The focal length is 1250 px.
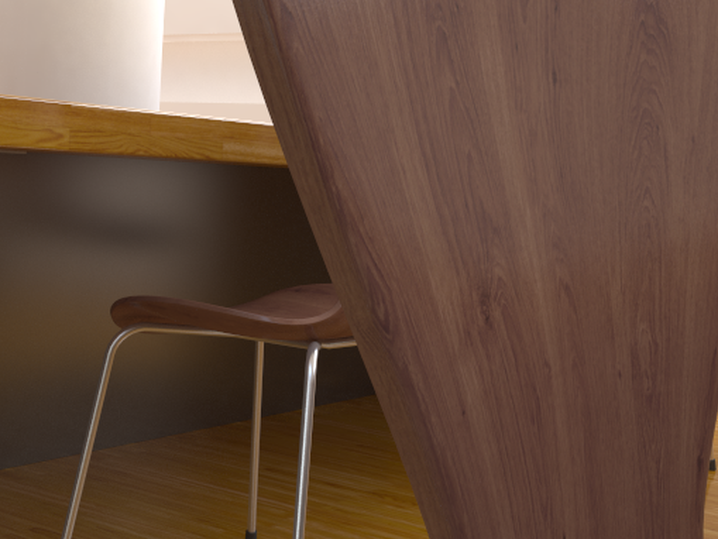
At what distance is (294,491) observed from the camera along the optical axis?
2156 millimetres

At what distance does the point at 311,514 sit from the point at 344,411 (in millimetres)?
921

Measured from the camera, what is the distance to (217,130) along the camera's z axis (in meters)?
1.43

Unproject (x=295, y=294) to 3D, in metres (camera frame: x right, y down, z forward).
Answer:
(-0.09, 0.03, 1.71)

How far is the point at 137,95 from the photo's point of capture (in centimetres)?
275

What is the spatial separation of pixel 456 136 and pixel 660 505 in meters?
0.18

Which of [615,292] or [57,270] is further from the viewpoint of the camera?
[57,270]

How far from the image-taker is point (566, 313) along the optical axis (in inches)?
15.4

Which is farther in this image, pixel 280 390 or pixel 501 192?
pixel 280 390

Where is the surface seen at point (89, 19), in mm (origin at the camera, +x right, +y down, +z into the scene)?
(-574, -533, 2653)

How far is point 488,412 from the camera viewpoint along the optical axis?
1.09 feet

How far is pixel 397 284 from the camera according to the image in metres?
0.29

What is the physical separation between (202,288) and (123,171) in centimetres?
34

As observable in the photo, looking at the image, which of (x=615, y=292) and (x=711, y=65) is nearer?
(x=615, y=292)

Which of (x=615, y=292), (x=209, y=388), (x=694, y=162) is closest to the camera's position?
(x=615, y=292)

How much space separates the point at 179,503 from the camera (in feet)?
6.64

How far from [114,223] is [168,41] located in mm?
2969

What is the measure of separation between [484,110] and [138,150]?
101 centimetres

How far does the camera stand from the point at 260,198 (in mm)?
2708

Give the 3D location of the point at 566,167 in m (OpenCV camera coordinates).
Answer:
(0.06, -0.03, 0.40)

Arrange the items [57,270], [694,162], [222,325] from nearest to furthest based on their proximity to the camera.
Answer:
[694,162], [222,325], [57,270]

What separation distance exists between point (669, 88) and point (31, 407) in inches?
74.1

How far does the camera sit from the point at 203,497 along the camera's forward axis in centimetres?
207
